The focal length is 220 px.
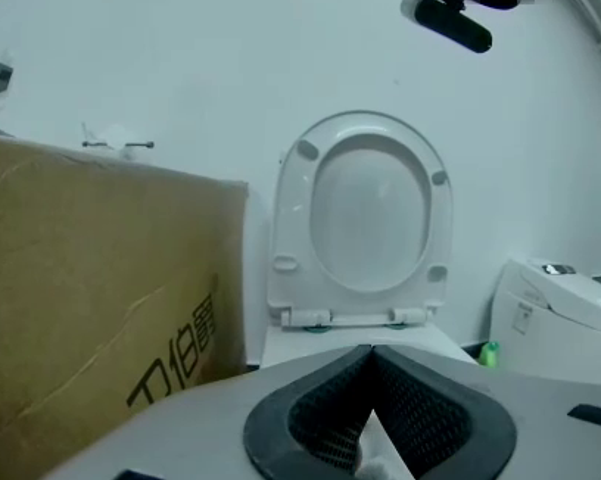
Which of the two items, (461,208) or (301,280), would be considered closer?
(301,280)

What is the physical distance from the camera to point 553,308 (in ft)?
1.173

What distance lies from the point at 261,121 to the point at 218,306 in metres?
0.454

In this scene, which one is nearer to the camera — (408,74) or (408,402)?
(408,402)

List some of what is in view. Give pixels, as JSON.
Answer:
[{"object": "large cardboard box", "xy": [37, 289]}]

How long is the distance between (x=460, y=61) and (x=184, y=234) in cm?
92.8

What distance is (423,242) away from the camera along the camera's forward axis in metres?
0.377

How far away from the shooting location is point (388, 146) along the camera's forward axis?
0.367 meters

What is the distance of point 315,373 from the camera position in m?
0.082

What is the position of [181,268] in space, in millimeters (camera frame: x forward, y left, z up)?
(284, 152, -36)

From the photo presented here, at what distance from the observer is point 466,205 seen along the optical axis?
59.6 cm

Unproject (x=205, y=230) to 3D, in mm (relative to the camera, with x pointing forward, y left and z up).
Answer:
(349, 147, 14)

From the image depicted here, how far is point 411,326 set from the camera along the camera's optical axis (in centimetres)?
39.7

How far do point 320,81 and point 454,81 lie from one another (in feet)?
1.485

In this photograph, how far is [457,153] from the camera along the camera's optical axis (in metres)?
0.567

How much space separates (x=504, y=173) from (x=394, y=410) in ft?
2.957

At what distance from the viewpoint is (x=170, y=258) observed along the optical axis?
0.828 feet

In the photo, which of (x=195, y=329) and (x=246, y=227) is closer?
(x=195, y=329)
